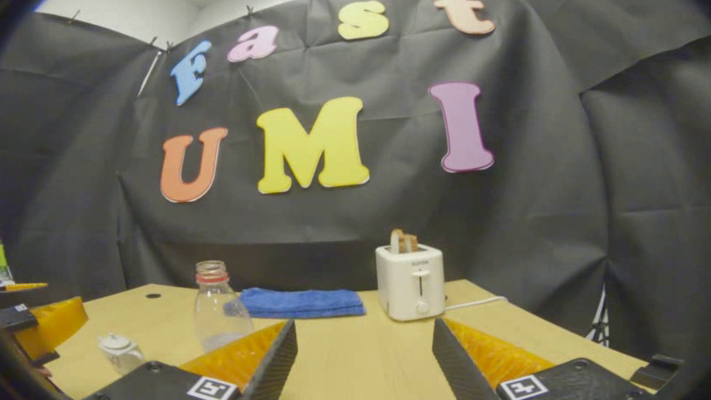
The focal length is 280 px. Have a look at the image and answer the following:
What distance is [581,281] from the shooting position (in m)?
0.511

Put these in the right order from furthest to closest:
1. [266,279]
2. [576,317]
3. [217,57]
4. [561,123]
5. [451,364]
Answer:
1. [217,57]
2. [266,279]
3. [561,123]
4. [576,317]
5. [451,364]

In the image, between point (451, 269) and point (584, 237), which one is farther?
point (451, 269)

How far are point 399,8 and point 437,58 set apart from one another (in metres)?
0.440

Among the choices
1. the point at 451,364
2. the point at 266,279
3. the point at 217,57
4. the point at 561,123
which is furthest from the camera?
the point at 217,57

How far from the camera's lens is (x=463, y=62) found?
0.793m

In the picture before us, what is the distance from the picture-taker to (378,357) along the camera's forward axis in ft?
1.259

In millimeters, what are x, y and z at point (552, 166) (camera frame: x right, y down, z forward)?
(542, -107, 609)

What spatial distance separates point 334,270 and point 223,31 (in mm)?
1509

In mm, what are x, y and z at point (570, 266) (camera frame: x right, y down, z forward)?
(563, 198, 536)

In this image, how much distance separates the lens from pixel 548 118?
0.629 meters

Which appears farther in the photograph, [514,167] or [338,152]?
[338,152]

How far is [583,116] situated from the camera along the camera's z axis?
1.836 ft

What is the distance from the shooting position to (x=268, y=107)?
0.918m

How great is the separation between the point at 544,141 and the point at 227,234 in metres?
1.048

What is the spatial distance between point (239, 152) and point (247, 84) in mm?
347

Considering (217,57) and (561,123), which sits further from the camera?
(217,57)

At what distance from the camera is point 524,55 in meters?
0.695

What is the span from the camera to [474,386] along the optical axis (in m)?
0.075

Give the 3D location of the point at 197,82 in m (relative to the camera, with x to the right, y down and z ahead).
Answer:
(-0.764, -0.640, 1.042)

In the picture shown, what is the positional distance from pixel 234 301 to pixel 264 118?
2.739 ft

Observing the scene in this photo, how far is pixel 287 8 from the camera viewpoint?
106.2 cm

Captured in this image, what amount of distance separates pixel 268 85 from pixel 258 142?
0.277 m
